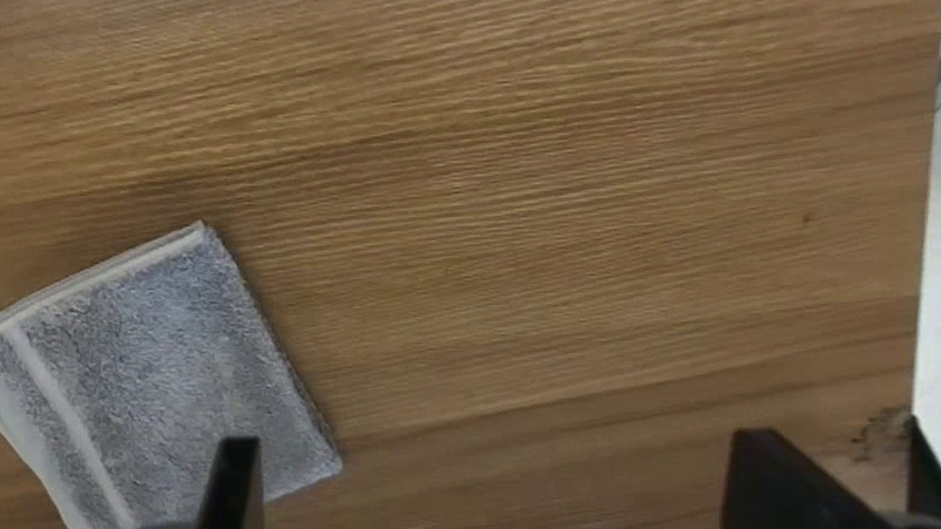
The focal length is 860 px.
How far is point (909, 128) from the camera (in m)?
0.451
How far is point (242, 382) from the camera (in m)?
0.486
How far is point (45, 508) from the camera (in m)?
0.537
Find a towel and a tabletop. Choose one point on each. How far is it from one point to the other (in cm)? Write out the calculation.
Towel: pixel (142, 372), depth ≈ 47.9 cm
Tabletop: pixel (598, 241), depth ≈ 47.4 cm
Offset in the image plane ≈ 26.3 cm
Depth offset = 47.9 - 47.4 = 0.5 cm
Total distance = √(offset in the image plane² + depth offset²) = √(26.3² + 0.5²) = 26.3 cm
